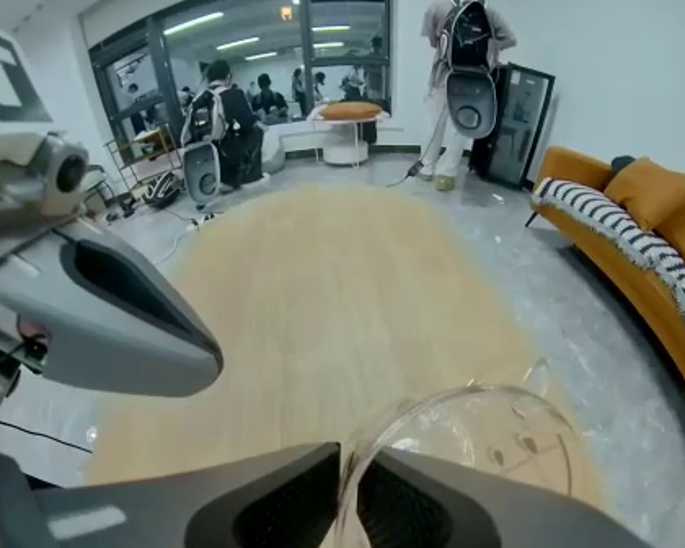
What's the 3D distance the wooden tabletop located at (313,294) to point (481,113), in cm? 172.9 cm
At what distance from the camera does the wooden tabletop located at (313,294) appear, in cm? 29.4 cm
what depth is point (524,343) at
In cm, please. 21.7 cm
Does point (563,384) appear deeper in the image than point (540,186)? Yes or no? no
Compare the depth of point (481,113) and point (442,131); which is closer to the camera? point (481,113)
